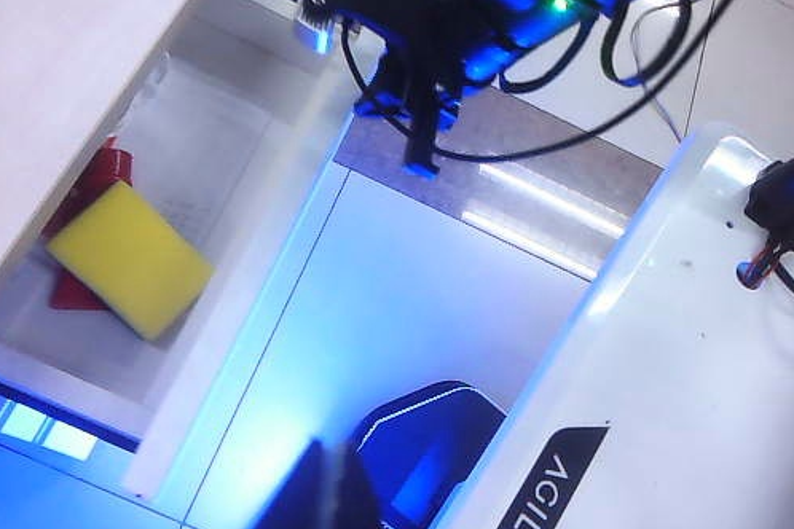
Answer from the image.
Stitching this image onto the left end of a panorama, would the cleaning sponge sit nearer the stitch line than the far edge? no
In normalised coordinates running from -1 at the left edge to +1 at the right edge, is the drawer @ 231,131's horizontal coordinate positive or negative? negative
